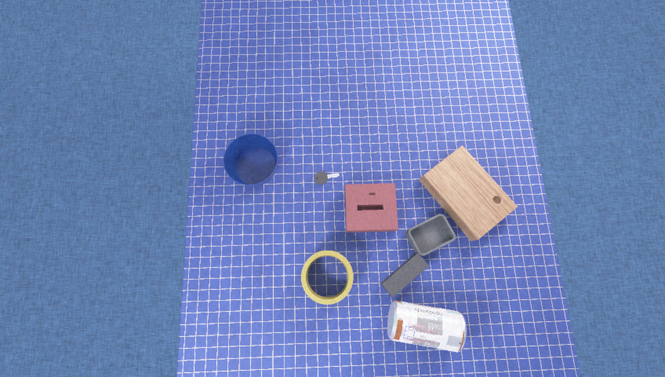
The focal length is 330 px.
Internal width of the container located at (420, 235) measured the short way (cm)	4.8 centimeters
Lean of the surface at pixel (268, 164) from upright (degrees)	90°
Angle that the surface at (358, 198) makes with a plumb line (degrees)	90°
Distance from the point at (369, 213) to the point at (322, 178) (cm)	12.1 centimeters
